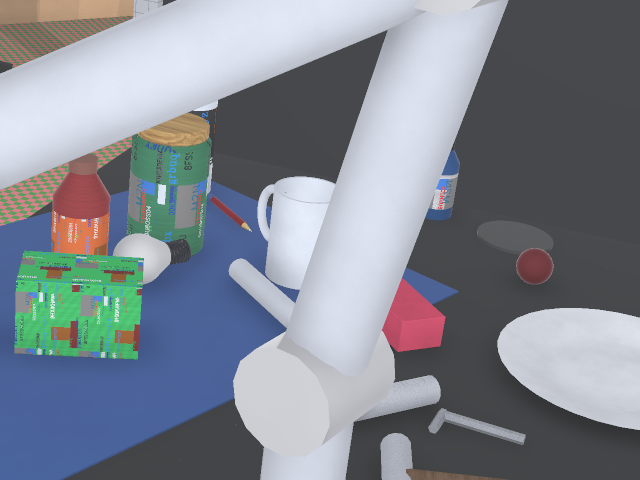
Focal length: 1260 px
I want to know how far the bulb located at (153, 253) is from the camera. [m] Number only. 1.33
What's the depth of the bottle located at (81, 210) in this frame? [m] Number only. 1.29
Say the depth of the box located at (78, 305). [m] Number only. 1.18
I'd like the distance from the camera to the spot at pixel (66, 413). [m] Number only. 1.11
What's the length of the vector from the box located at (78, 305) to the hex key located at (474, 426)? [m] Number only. 0.38
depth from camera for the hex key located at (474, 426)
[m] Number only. 1.16
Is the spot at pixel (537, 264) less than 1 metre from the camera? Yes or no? No.
